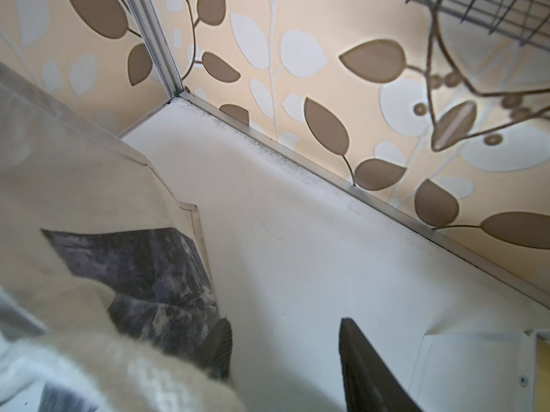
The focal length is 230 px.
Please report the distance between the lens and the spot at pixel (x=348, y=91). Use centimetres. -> around 33.3 centimetres
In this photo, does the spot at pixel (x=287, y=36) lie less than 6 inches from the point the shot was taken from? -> nope
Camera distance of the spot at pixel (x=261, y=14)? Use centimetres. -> around 33.4 centimetres
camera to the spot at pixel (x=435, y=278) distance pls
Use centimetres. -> around 36.0 centimetres
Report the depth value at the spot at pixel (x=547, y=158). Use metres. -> around 0.242 metres
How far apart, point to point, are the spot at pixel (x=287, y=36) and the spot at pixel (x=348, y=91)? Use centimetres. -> around 11.7 centimetres
